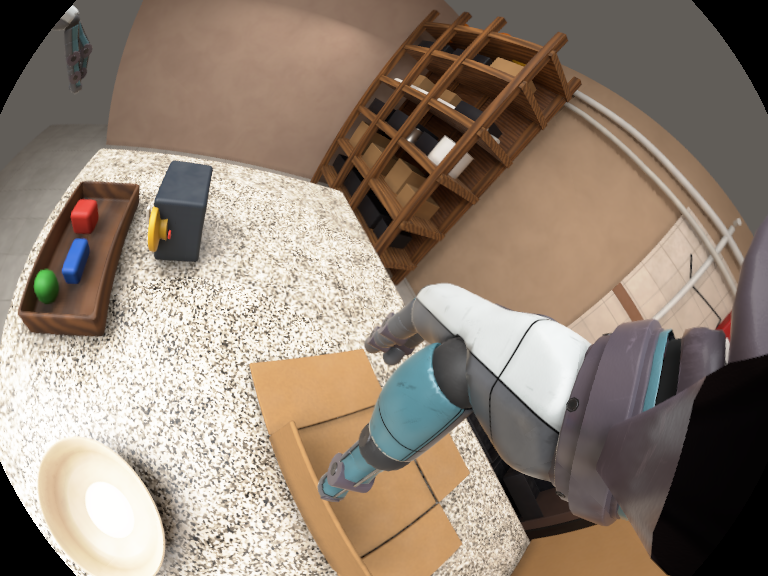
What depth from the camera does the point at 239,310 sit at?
1.242ft

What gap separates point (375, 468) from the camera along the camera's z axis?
0.107 meters

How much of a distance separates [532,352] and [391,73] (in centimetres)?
338.6

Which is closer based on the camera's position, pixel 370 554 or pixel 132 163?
pixel 370 554

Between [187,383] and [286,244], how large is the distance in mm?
376

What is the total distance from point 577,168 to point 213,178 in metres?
2.377

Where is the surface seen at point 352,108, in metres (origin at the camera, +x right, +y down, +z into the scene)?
(-0.379, -2.162, 2.516)

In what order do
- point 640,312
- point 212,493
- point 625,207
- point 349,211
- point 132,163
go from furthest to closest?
point 625,207
point 640,312
point 349,211
point 132,163
point 212,493

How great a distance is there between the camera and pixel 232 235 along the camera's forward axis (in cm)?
46.5

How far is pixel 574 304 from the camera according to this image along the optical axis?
1584 millimetres

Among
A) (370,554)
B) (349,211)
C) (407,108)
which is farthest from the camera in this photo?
(407,108)

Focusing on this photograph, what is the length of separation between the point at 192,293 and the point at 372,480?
39.1 cm

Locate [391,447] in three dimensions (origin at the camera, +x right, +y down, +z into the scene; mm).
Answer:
(3, 71, 98)

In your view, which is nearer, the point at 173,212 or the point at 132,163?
the point at 173,212

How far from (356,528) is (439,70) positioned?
3256 millimetres

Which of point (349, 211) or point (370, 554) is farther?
point (349, 211)

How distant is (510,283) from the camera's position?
1.998m

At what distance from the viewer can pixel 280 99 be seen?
2.060 metres

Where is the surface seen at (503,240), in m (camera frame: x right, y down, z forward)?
(1.054, -0.419, 2.046)

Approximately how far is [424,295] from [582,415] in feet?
0.363

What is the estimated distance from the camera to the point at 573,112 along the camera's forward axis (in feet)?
4.683

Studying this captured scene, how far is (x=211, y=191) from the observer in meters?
0.500

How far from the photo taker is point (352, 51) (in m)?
1.884
